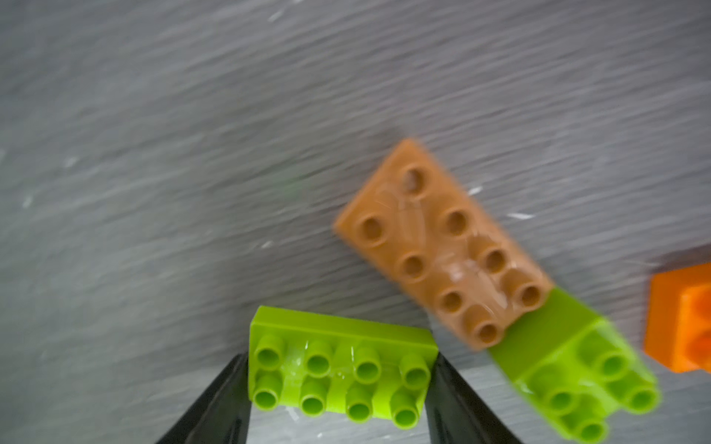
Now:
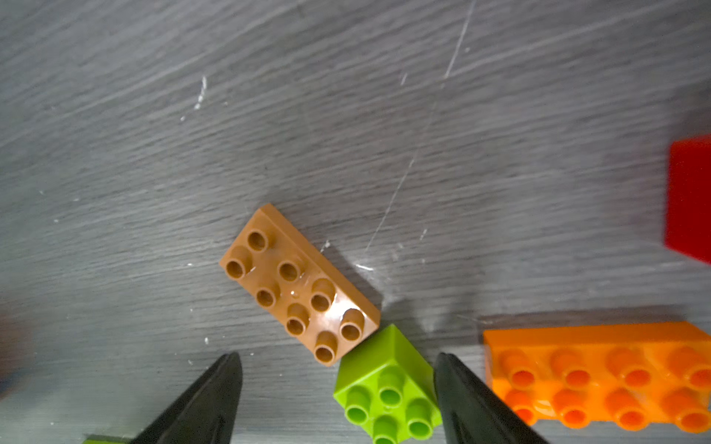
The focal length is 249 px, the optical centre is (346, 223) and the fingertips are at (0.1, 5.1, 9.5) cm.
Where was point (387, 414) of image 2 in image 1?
[585, 394]
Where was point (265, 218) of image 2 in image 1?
[414, 154]
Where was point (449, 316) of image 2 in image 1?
[615, 263]
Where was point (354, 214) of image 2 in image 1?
[517, 144]
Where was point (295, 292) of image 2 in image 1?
[455, 253]
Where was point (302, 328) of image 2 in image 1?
[461, 302]
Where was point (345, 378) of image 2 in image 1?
[524, 357]
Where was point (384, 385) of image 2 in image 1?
[594, 357]
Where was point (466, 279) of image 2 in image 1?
[640, 214]
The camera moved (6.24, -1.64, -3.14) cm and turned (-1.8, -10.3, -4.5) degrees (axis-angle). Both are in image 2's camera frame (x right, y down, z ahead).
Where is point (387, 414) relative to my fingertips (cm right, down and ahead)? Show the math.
Match in image 1: (585, 394)
Lens distortion: small
Corrected for the turn = (585, 394) rotated by (1.8, 10.3, 4.5) degrees = (663, 442)
Parallax in x = 663 − 387 = 276 px
Pixels from centre = 663 − 346 = 317 px
Depth = (focal length × move right − pixels from centre × move ahead) ÷ parallax = (249 × 6.24 − 317 × (-3.14)) ÷ 276 = (1553.76 − (-995.38)) ÷ 276 = 2549.14 ÷ 276 = 9.2 cm
Right of the camera ≈ 1.5 cm
Down from the camera ≈ 6.6 cm
From the fingertips = (right, down, depth) − fingertips = (1.5, 6.6, 9.2) − (0.1, 5.1, 9.5) = (1.4, 1.5, -0.3) cm
Would closing now pinch that exact spot? maybe
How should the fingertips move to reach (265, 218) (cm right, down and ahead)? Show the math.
Match in image 1: (414, 154)
Lens distortion: small
Corrected for the turn = (414, 154) rotated by (1.8, 10.3, 4.5) degrees = (472, 148)
Parallax in x = 472 − 265 = 207 px
Pixels from centre = 472 − 346 = 126 px
Depth = (focal length × move right − pixels from centre × move ahead) ÷ parallax = (249 × 6.24 − 126 × (-3.14)) ÷ 207 = (1553.76 − (-395.64)) ÷ 207 = 1949.4 ÷ 207 = 9.4 cm
Right of the camera = (x − centre x) × depth ÷ focal length = (265 − 346) × 9.4 ÷ 249 = -3.1 cm
Down from the camera = (y − centre y) × depth ÷ focal length = (218 − 223) × 9.4 ÷ 249 = -0.2 cm
From the fingertips = (right, down, depth) − fingertips = (-3.1, -0.2, 9.4) − (0.1, 5.1, 9.5) = (-3.2, -5.3, -0.1) cm
Would closing now pinch that exact spot? no
